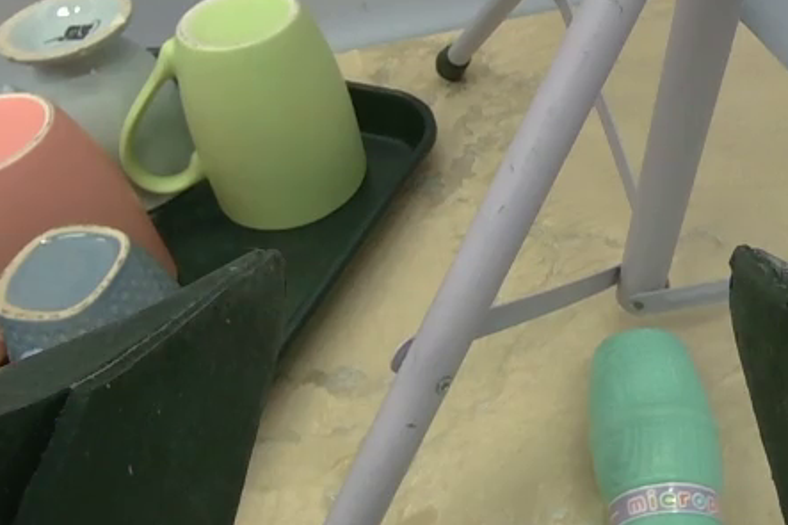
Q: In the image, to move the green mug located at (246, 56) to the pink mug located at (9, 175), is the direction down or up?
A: Down.
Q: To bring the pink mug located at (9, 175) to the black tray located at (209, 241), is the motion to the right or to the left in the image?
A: Right.
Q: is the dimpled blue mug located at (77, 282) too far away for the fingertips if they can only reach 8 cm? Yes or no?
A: Yes.
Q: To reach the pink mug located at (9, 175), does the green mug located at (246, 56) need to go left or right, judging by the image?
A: Left.
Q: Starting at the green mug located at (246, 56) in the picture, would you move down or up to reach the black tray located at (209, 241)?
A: Down.
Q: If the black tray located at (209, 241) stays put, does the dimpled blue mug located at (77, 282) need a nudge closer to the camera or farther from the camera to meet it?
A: Farther.
